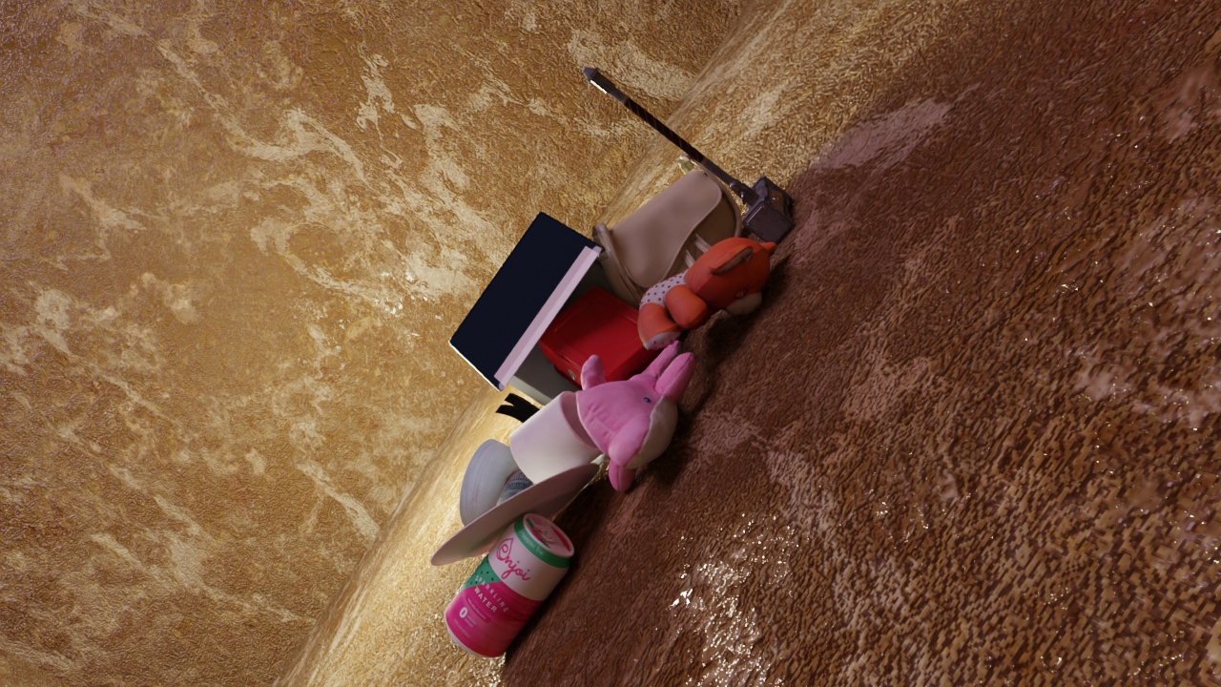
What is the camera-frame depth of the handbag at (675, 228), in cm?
123.5
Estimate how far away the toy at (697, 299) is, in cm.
103.7
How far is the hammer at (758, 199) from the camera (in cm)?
111.0
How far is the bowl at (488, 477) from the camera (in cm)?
141.1
